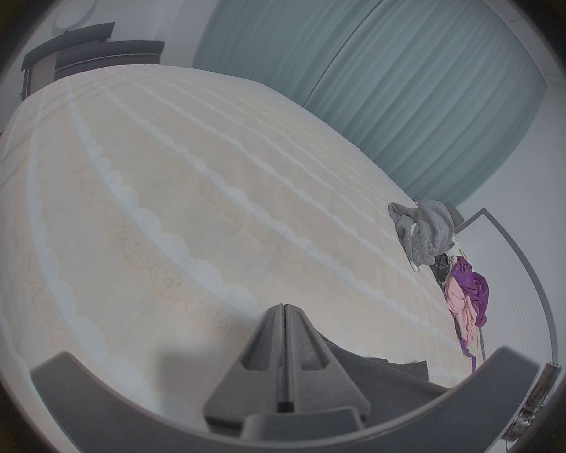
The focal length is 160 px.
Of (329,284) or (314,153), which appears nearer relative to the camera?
(329,284)

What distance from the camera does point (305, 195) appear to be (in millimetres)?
208

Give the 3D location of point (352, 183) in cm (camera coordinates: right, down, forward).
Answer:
(16.3, -10.1, 34.9)

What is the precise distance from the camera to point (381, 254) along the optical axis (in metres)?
0.22

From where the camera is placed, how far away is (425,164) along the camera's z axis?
1.01 metres

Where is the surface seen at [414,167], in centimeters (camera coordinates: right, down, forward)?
(114.0, -51.7, 107.3)

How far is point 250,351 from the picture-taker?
5.5 centimetres

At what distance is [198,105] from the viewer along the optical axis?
236 millimetres

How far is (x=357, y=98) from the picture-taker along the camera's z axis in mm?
997

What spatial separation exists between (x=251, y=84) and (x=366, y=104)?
92.1cm

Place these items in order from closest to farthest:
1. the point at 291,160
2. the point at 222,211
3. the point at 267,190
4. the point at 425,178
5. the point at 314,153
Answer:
the point at 222,211 < the point at 267,190 < the point at 291,160 < the point at 314,153 < the point at 425,178

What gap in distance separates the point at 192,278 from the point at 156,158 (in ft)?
0.42

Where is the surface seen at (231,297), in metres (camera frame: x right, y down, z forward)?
(-0.034, 0.045, 0.094)

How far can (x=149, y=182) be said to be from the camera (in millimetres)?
109

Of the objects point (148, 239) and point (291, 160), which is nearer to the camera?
point (148, 239)

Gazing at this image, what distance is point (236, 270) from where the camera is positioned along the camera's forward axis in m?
0.11

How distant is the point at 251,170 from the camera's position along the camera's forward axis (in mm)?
186

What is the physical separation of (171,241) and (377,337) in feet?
0.67

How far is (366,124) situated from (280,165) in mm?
1342

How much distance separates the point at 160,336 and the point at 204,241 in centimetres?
6.8

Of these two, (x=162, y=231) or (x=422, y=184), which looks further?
(x=422, y=184)

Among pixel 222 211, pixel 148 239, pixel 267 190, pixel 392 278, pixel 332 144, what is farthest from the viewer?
pixel 332 144

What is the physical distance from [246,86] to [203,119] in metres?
0.63
